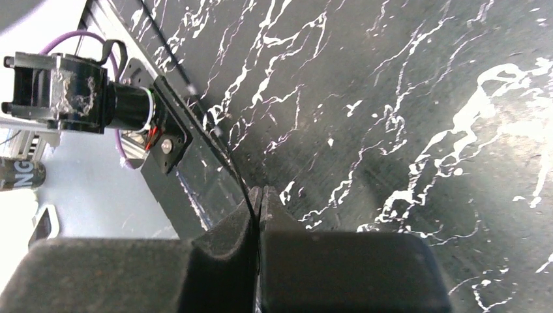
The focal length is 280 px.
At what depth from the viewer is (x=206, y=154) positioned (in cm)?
34.3

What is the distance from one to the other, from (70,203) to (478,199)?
0.679 meters

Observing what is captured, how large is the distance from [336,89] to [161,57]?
0.922 feet

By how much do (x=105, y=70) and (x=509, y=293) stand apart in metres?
0.435

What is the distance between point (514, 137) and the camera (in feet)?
0.580

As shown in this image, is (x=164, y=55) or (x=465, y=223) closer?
(x=465, y=223)

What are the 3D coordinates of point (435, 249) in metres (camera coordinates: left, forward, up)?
(-0.113, 0.199, -0.064)

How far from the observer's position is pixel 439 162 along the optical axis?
200 mm

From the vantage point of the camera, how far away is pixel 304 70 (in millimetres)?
266

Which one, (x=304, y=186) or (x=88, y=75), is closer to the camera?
(x=304, y=186)

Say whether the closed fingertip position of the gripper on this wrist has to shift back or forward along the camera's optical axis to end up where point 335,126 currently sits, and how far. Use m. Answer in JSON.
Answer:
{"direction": "forward", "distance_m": 0.097}

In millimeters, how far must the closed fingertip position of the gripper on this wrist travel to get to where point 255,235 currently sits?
65

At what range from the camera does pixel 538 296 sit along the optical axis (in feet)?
0.552

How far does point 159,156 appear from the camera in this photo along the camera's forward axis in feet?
1.282

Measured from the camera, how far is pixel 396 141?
0.713 feet

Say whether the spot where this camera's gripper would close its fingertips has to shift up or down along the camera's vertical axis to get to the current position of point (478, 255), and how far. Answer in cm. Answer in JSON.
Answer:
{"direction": "down", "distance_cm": 4.6}

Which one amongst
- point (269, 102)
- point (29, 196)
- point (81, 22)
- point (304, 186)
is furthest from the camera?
point (29, 196)

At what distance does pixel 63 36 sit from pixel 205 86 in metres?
0.197

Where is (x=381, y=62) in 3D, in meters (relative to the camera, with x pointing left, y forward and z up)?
(-0.084, 0.225, 0.077)

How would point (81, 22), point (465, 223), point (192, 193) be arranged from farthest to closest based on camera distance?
1. point (81, 22)
2. point (192, 193)
3. point (465, 223)

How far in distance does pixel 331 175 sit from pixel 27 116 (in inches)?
11.97

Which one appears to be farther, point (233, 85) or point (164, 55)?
point (164, 55)

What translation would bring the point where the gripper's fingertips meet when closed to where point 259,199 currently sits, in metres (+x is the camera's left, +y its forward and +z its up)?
(0.000, -0.025, 0.000)

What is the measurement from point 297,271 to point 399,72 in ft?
0.731

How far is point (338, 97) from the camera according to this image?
0.246 meters

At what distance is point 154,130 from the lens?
0.391m

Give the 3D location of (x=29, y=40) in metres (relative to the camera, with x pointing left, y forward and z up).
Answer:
(0.470, 0.530, 0.225)
